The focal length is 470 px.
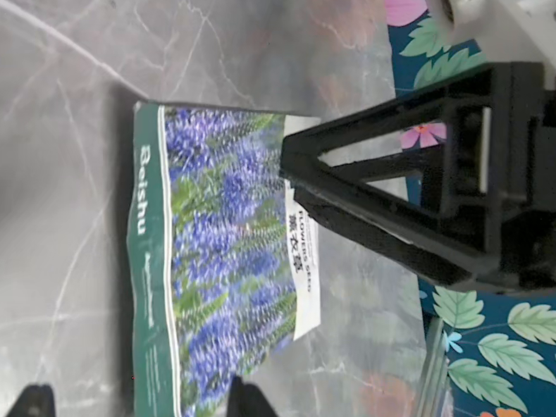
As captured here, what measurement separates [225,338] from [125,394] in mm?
51

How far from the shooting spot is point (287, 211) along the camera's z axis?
25.3 cm

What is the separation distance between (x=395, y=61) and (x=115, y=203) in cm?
43.2

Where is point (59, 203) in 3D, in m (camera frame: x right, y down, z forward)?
(-0.064, -0.001, 0.129)

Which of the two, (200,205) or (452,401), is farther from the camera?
(452,401)

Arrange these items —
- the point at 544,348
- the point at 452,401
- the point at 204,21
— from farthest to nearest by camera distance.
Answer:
the point at 452,401, the point at 544,348, the point at 204,21

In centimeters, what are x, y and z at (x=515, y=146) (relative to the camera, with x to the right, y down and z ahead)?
(7.0, -2.0, 17.1)

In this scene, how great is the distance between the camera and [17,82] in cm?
11.2

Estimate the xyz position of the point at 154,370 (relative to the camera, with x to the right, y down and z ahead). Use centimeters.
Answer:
(-4.2, 5.0, 15.9)

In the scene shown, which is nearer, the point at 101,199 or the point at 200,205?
the point at 101,199

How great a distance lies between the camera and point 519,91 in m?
0.173

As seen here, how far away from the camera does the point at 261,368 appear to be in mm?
247

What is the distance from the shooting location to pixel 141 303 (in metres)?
0.156

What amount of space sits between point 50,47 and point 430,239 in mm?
138

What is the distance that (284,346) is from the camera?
26.2 centimetres

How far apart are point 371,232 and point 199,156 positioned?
75mm

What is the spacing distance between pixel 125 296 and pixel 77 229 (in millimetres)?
31

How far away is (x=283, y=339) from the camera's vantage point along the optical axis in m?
0.256

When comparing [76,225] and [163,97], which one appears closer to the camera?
[76,225]

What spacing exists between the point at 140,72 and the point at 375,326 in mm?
311

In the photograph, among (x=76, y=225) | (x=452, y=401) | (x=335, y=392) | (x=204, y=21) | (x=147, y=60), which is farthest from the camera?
(x=452, y=401)

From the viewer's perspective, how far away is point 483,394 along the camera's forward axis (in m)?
0.683

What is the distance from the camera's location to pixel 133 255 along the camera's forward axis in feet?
0.505
